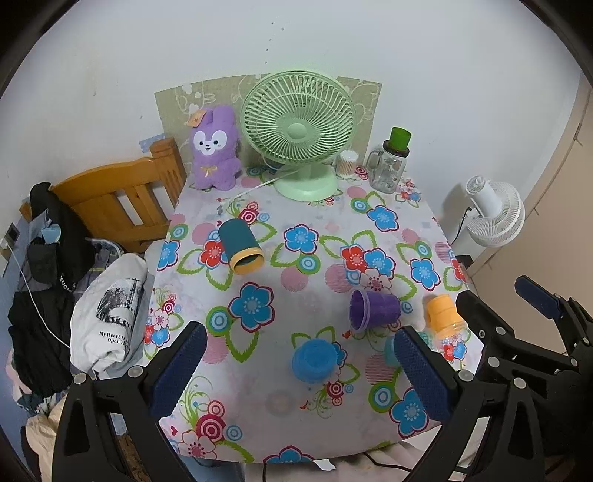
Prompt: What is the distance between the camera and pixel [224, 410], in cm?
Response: 29.4 cm

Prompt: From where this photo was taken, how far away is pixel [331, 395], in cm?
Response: 31.8 cm

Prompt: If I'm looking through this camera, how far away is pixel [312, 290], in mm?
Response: 424 mm

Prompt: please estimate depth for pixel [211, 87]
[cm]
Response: 41.9 cm

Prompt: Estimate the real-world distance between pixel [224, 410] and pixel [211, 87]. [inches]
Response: 27.1 in

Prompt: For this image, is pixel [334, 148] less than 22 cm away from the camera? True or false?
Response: false

